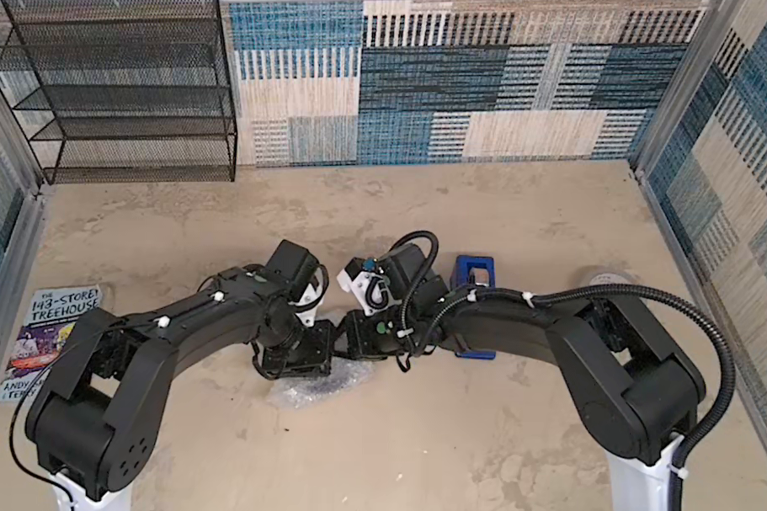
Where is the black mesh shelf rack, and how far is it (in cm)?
(132, 86), 112.6 cm
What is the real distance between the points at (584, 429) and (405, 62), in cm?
70.8
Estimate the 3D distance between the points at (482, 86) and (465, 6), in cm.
17.2
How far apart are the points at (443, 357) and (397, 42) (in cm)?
52.1
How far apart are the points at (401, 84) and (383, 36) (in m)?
0.11
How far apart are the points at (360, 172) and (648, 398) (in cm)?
77.7
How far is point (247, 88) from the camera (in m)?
1.13
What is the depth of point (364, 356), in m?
0.87
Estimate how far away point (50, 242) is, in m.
1.14
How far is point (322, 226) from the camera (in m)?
1.15
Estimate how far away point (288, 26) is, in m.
1.04
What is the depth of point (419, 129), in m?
1.21
